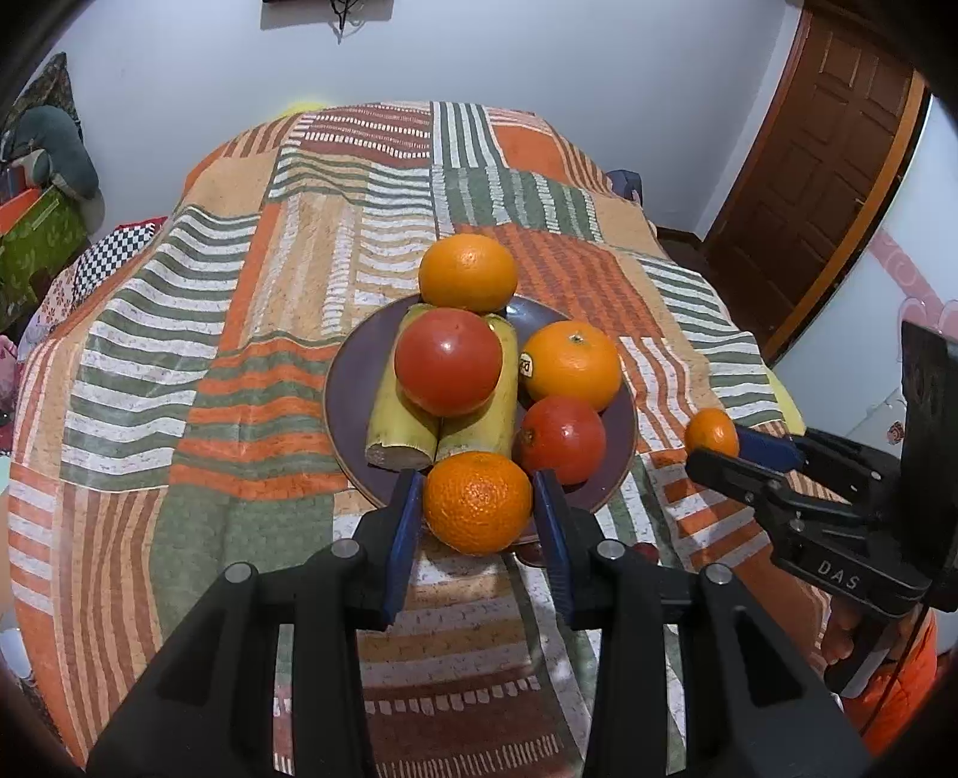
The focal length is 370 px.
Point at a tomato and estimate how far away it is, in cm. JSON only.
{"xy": [447, 360], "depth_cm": 15.0}
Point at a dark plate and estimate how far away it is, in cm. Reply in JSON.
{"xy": [354, 376], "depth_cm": 21.3}
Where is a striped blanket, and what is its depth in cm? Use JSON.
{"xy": [174, 452], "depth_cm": 16.0}
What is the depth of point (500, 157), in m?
0.450
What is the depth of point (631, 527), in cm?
18.6
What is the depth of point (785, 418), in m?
0.309
